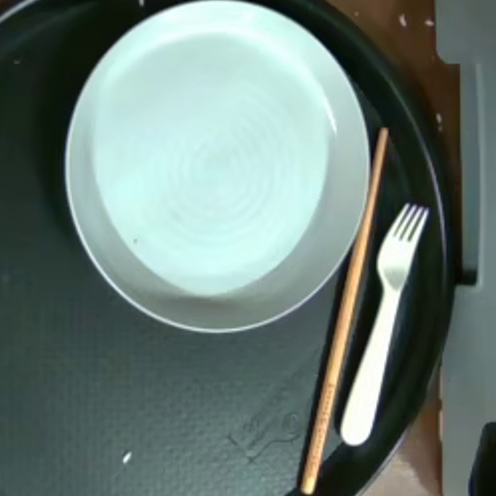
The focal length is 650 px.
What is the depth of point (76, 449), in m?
0.368
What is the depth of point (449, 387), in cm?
44.7
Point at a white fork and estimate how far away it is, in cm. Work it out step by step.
Pixel: (399, 244)
Endpoints: (349, 442), (411, 205)
Size in the image = √((411 − 349)² + (442 − 205)²) = 245 px
Real size ≈ 15.9 cm
Distance = focal length × real size / size in the image = 650 × 15.9 / 245 = 42.2 cm
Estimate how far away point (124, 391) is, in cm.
37.5
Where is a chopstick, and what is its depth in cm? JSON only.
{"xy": [383, 140], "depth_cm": 41.5}
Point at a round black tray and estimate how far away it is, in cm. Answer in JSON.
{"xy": [94, 429], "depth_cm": 37.1}
